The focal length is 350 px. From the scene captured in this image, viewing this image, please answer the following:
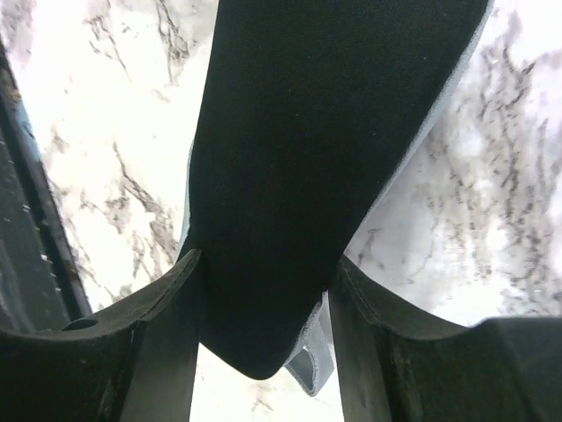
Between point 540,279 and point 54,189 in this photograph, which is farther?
point 54,189

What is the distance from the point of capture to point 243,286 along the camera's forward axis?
0.13m

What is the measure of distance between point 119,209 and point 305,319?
136 mm

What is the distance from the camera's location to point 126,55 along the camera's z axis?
0.17m

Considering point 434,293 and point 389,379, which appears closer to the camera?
point 389,379

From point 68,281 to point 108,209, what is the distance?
8.6 cm

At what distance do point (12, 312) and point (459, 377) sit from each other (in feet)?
1.13

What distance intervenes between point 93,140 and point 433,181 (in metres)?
0.18

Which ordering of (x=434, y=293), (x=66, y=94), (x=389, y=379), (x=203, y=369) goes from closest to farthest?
(x=389, y=379), (x=203, y=369), (x=434, y=293), (x=66, y=94)

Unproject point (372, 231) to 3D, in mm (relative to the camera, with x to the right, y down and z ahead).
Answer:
(42, 10, 160)

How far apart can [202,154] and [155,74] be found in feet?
0.24

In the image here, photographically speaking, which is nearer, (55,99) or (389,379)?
(389,379)

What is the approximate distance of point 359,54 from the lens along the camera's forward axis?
0.10 meters

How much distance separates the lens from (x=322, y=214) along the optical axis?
0.379 ft

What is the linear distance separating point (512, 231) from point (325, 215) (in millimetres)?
84

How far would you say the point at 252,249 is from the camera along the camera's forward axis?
0.419ft

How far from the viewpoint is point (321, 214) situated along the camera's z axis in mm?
116

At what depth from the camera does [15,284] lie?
10.54 inches

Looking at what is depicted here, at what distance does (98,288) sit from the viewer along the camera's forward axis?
236mm

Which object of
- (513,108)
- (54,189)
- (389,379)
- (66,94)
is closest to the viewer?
(389,379)

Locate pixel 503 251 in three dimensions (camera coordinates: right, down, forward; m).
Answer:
(0.093, 0.017, 0.143)

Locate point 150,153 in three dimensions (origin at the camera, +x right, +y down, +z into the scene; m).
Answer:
(-0.070, -0.031, 0.187)

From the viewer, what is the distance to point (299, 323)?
0.430 ft
